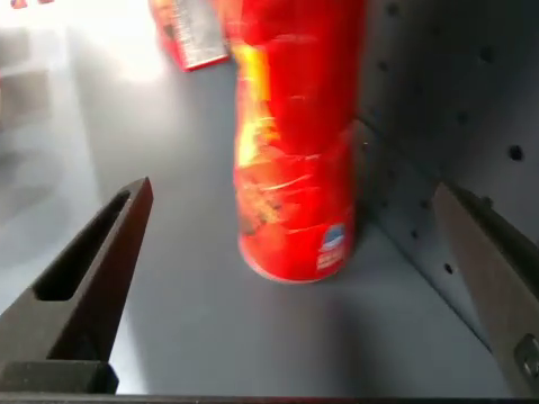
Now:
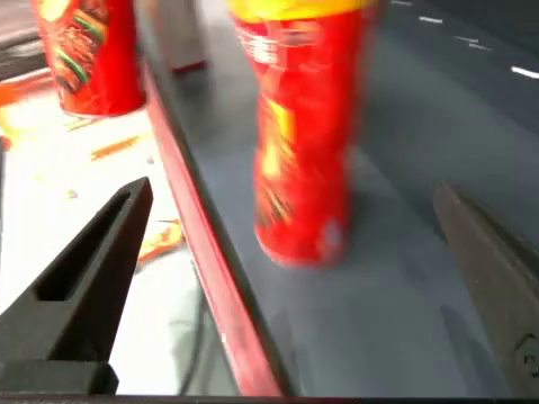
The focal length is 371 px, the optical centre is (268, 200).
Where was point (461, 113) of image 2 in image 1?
hidden
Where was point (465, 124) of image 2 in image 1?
hidden
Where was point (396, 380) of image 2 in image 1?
out of view
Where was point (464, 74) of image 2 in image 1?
hidden
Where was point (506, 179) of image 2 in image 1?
[330, 336]
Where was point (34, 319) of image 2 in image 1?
on the gripper
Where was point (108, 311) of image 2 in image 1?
on the gripper
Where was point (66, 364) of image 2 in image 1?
on the gripper
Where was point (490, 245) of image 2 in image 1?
on the gripper
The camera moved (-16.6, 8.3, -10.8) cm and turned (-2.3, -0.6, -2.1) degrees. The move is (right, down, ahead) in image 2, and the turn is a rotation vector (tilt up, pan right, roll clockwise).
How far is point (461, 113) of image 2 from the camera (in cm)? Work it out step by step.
In image 1: hidden, so can't triangulate
Depth by eye ≈ 35.8 cm
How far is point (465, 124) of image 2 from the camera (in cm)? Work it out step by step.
In image 1: hidden, so can't triangulate
Depth by eye ≈ 34.9 cm
